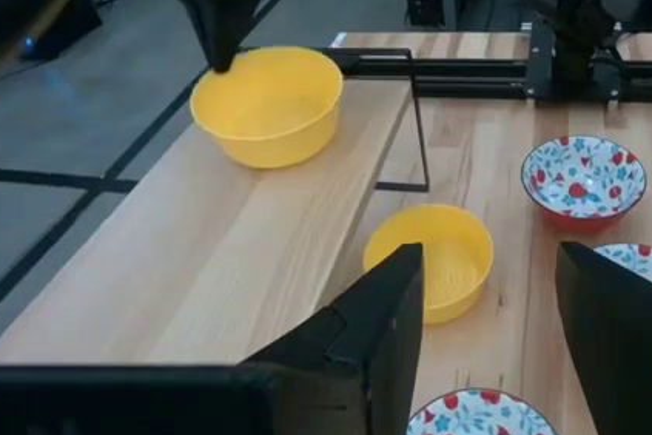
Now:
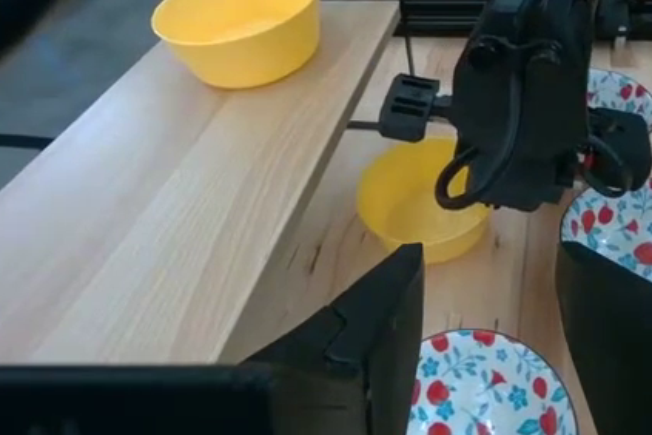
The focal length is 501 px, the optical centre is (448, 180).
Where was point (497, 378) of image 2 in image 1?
[501, 433]
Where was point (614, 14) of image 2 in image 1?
[607, 81]
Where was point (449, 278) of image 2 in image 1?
[456, 336]
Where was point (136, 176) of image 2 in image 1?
[184, 252]
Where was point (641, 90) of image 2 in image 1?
[631, 157]
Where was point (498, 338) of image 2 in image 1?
[503, 397]
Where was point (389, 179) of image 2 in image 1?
[401, 240]
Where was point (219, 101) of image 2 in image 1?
[254, 179]
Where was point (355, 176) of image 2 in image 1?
[369, 235]
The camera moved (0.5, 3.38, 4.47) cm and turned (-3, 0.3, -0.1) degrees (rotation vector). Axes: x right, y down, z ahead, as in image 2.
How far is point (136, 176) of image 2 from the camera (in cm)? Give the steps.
In image 1: (184, 252)
Lens distortion: small
With the camera's turn undone = (184, 252) rotated by (3, -0.3, 0.1) degrees = (182, 225)
Disparity in y = 225 − 176 = 49 px
Pixels from centre = 225 − 180 = 45 px
Depth = (focal length × move down − pixels from centre × move ahead) / disparity = (501 × 3.38 − 45 × 4.47) / 49 = (1693.38 − 201.15) / 49 = 1492.23 / 49 = 30.5 cm
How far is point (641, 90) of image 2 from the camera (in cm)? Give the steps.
In image 1: (631, 157)
Lens distortion: small
With the camera's turn undone = (631, 157) rotated by (3, -0.3, 0.1) degrees = (629, 131)
Disparity in y = 131 − 90 = 41 px
Pixels from centre = 131 − 180 = -49 px
Depth = (focal length × move down − pixels from centre × move ahead) / disparity = (501 × 3.38 − (-49) × 4.47) / 41 = (1693.38 − (-219.03)) / 41 = 1912.41 / 41 = 46.6 cm
